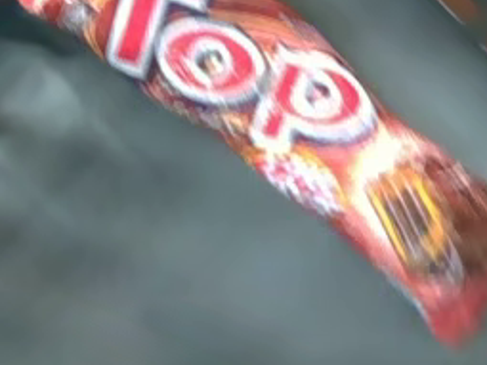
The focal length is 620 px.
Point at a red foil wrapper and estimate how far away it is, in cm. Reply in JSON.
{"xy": [163, 4], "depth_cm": 18.4}
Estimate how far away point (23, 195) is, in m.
0.20
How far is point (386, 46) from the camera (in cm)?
20.1
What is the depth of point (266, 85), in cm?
18.4
